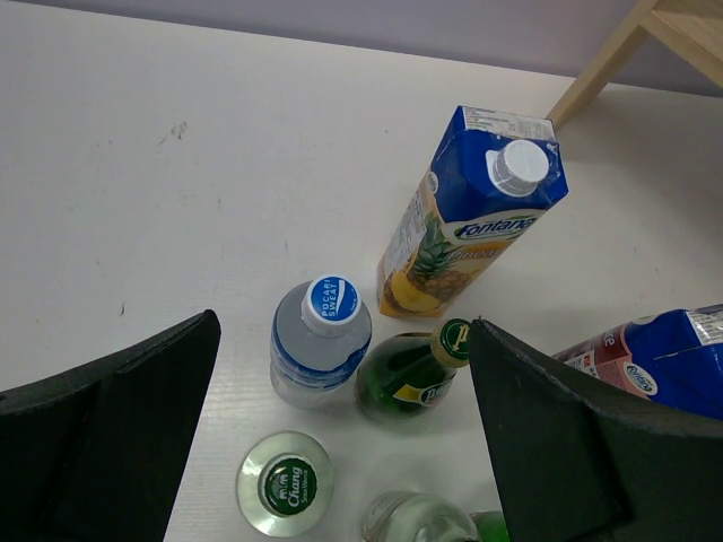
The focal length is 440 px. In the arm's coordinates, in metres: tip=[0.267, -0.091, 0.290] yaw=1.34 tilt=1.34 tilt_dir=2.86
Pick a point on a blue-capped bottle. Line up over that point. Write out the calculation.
Blue-capped bottle: at (322, 321)
Where the gripper would land: (286, 427)
Gap right in the image: about 0.002 m
Gap up in the image: about 0.027 m
Image right, in the arm's axes = (cos(yaw), sin(yaw)) = (cos(1.34), sin(1.34)) = (0.229, 0.973)
Image up, in the arm's axes = (-sin(yaw), cos(yaw)) = (-0.973, 0.229)
Move = gap right * image right + gap up * image up = 0.002 * (0.229, 0.973) + 0.027 * (-0.973, 0.229) = (-0.026, 0.008) m
Target = tip + move = (0.267, -0.091) + (-0.026, 0.008) = (0.241, -0.083) m
Length of the move = sqrt((-0.026)^2 + 0.008^2) = 0.027 m
Lined up to begin with (within 0.02 m)? 0.027 >= 0.02, so no
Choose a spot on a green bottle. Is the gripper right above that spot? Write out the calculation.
Green bottle: at (404, 377)
Where the gripper would land: (286, 427)
Gap right in the image: about 0.072 m
Gap up in the image: about 0.022 m
Image right, in the arm's axes = (cos(yaw), sin(yaw)) = (cos(1.34), sin(1.34)) = (0.229, 0.973)
Image up, in the arm's axes = (-sin(yaw), cos(yaw)) = (-0.973, 0.229)
Move = gap right * image right + gap up * image up = 0.072 * (0.229, 0.973) + 0.022 * (-0.973, 0.229) = (-0.005, 0.075) m
Target = tip + move = (0.267, -0.091) + (-0.005, 0.075) = (0.262, -0.016) m
Length of the move = sqrt((-0.005)^2 + 0.075^2) = 0.075 m
Lined up (within 0.02 m)? 0.075 >= 0.02, so no
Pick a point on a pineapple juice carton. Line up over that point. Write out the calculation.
Pineapple juice carton: at (493, 180)
Where the gripper would land: (286, 427)
Gap right in the image: about 0.095 m
Gap up in the image: about 0.115 m
Image right, in the arm's axes = (cos(yaw), sin(yaw)) = (cos(1.34), sin(1.34)) = (0.229, 0.973)
Image up, in the arm's axes = (-sin(yaw), cos(yaw)) = (-0.973, 0.229)
Move = gap right * image right + gap up * image up = 0.095 * (0.229, 0.973) + 0.115 * (-0.973, 0.229) = (-0.090, 0.119) m
Target = tip + move = (0.267, -0.091) + (-0.090, 0.119) = (0.177, 0.028) m
Length of the move = sqrt((-0.090)^2 + 0.119^2) = 0.149 m
Lined up to begin with (within 0.02 m)? 0.149 >= 0.02, so no
